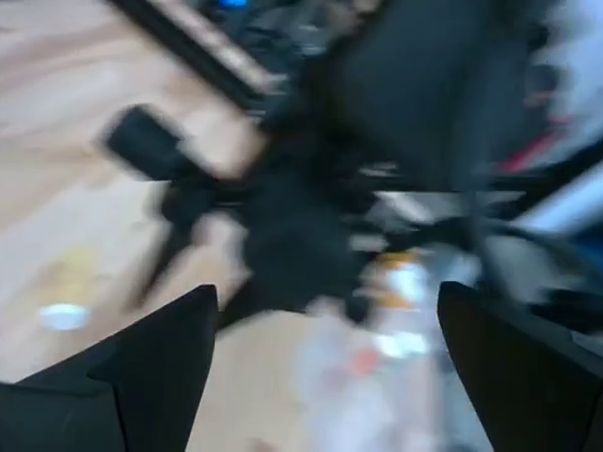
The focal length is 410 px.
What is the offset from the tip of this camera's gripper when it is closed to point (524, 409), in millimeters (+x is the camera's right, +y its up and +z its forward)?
(34, -13, -36)

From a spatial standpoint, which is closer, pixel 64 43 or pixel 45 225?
pixel 45 225

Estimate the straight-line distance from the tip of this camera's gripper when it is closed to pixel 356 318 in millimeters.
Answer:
144

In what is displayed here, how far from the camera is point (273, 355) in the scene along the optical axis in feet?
1.336

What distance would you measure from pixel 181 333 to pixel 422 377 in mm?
524

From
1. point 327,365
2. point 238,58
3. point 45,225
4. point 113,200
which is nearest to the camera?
point 45,225

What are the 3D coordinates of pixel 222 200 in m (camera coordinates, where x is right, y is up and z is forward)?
(-0.041, 0.013, 0.210)

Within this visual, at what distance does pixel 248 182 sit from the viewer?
0.680 feet

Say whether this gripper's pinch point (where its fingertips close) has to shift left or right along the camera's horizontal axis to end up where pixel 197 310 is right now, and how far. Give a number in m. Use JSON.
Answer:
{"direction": "left", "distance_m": 0.029}

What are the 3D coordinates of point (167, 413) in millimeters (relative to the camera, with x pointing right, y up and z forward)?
(-25, -35, 74)

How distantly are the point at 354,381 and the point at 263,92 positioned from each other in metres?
0.510

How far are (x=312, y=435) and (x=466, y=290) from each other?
337 millimetres

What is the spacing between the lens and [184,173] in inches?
7.71

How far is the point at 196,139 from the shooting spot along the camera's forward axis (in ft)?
1.786

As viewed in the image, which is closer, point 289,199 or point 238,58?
point 289,199

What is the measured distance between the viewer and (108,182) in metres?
0.408

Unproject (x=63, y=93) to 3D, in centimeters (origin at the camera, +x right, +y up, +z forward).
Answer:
(-26.5, 14.7, 44.3)

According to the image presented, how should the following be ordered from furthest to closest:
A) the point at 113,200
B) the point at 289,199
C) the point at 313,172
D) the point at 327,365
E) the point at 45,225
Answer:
the point at 327,365
the point at 113,200
the point at 45,225
the point at 313,172
the point at 289,199

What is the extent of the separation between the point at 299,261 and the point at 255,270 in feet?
0.058

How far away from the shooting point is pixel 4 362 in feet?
0.859

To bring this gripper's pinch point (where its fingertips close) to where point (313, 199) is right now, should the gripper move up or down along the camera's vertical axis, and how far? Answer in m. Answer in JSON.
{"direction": "up", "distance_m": 0.032}

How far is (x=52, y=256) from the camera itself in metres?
0.325

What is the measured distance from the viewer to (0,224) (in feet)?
1.032

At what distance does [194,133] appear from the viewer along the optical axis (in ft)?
1.805

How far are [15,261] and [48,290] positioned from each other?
3.3cm

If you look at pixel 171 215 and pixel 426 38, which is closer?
pixel 426 38

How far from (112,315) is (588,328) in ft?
2.540
